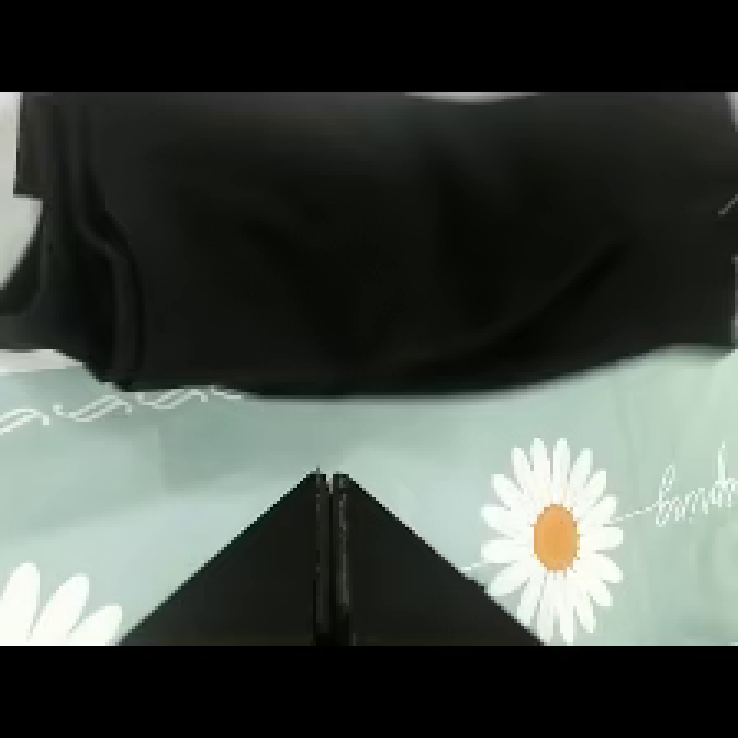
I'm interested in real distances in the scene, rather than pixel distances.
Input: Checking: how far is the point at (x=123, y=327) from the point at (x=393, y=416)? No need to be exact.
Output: 15 cm.
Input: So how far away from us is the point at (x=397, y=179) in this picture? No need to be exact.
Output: 42 cm.
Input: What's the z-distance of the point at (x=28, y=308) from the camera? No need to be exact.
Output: 32 cm.
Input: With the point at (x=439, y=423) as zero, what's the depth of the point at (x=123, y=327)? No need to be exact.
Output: -10 cm.
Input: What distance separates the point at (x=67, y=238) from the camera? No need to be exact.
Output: 33 cm.
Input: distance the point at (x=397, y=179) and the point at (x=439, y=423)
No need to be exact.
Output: 13 cm.
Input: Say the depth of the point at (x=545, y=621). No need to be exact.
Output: 45 cm.
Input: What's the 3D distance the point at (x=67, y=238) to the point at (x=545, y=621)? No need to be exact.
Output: 33 cm.
